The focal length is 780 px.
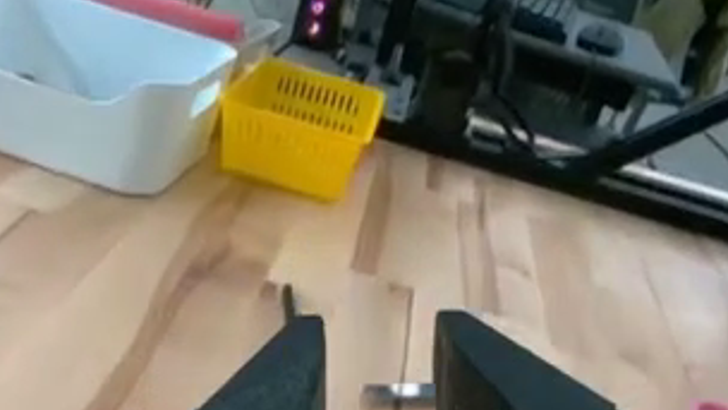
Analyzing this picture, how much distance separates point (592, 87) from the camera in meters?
1.174

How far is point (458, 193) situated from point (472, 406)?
59.3cm

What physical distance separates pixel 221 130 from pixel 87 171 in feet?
0.471

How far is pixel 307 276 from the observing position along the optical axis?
471 millimetres

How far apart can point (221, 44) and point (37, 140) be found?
0.160m

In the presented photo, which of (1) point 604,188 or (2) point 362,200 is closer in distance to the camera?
(2) point 362,200

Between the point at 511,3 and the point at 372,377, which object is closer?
the point at 372,377

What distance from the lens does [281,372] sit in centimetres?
8.4

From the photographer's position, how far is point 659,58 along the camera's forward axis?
132.2cm

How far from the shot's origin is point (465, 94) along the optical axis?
74.1 cm

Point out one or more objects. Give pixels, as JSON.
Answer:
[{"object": "white plastic bin", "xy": [68, 77]}]

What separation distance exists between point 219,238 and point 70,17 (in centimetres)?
24.7

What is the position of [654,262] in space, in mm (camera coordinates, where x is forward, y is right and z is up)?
(656, 238, -48)

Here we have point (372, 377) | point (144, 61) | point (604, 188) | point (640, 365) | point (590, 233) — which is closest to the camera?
point (372, 377)

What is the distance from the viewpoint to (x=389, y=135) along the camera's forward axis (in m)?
0.759

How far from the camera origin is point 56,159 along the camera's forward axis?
0.493 meters

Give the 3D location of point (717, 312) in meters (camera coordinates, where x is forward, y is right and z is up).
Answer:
(0.598, 0.263, -0.081)

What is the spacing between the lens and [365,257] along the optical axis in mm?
516
